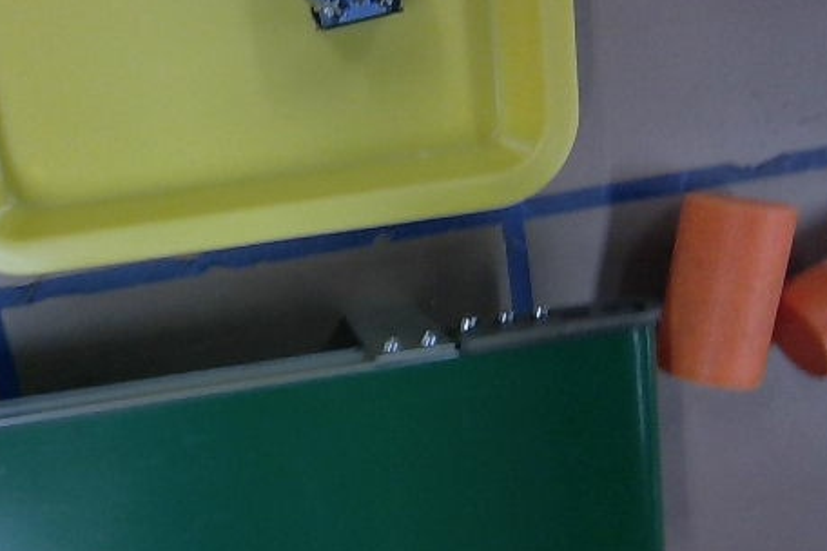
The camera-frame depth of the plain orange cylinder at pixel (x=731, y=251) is 34.7 cm.
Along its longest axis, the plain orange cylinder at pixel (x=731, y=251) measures 7.8 cm.
